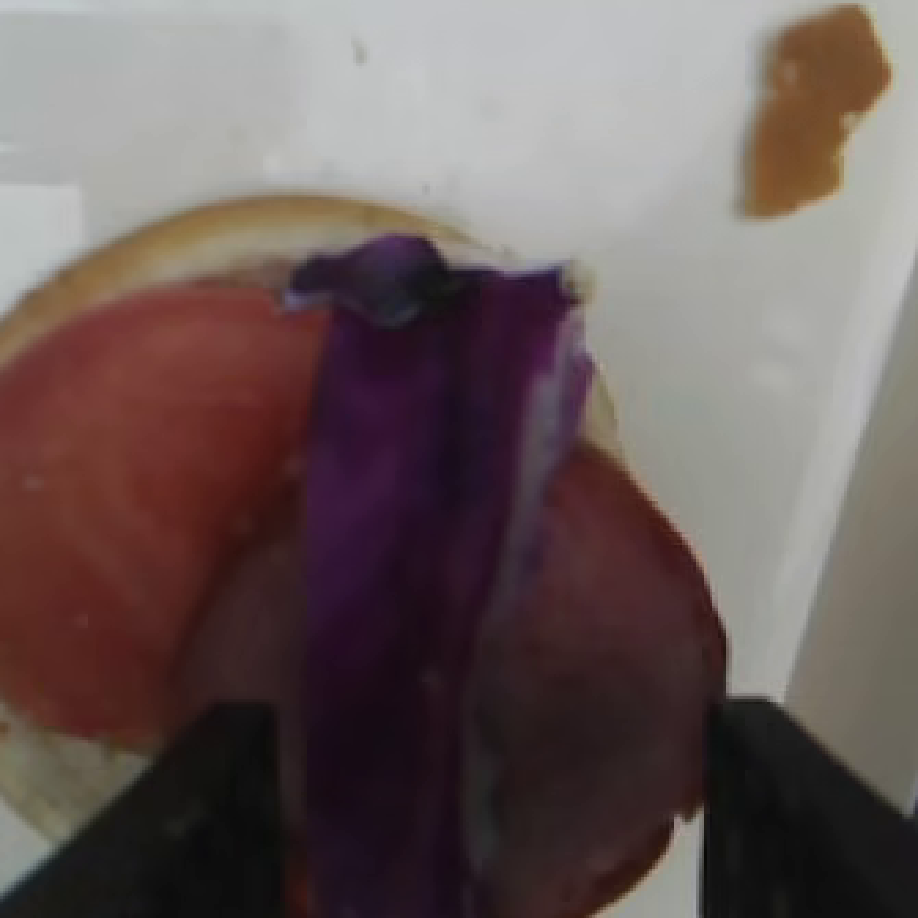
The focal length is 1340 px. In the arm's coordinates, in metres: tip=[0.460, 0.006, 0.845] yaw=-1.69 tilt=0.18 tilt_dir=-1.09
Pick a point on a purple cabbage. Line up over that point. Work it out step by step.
Purple cabbage: pixel (456, 374)
Going straight down, the gripper lands at: (474, 735)
Error right in the image ≈ 0.000 m
Error up in the image ≈ 0.036 m
Image right, in the arm's axes = (cos(yaw), sin(yaw)) = (cos(-1.69), sin(-1.69)) = (-0.119, -0.993)
Image up, in the arm's axes = (-sin(yaw), cos(yaw)) = (0.993, -0.119)
Move = error right * image right + error up * image up = 0.000 * (-0.119, -0.993) + 0.036 * (0.993, -0.119) = (0.036, -0.004) m
Target = tip + move = (0.460, 0.006) + (0.036, -0.004) = (0.496, 0.002) m
Distance to move = sqrt(0.036^2 + (-0.004)^2) = 0.036 m
Already lined up (within 0.02 m)? 0.036 >= 0.02, so no
